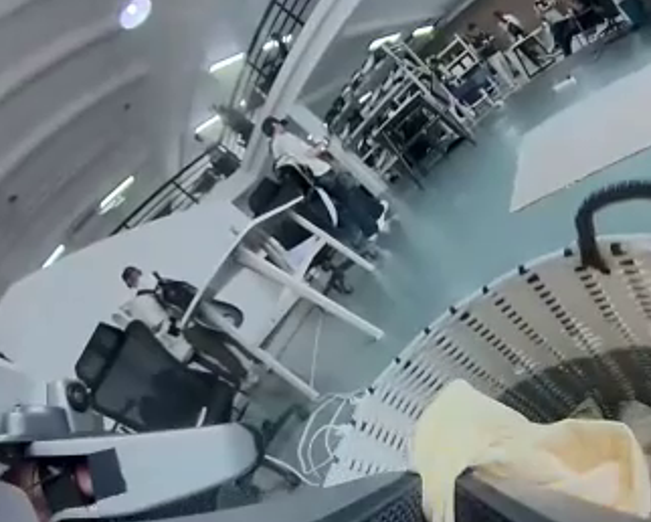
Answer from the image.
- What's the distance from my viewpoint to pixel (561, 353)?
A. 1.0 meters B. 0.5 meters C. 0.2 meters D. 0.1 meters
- C. 0.2 meters
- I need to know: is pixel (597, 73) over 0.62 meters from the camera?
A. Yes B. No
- A. Yes
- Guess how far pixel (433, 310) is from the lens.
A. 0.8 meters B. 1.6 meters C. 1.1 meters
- C. 1.1 meters
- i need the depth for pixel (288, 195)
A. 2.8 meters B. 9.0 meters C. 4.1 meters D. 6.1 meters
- A. 2.8 meters
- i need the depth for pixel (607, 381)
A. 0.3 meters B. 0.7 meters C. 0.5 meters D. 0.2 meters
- D. 0.2 meters
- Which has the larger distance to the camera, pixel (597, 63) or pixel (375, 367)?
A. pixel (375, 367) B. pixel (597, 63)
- B. pixel (597, 63)
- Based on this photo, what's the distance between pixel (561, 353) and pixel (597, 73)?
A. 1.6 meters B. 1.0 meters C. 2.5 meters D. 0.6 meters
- C. 2.5 meters
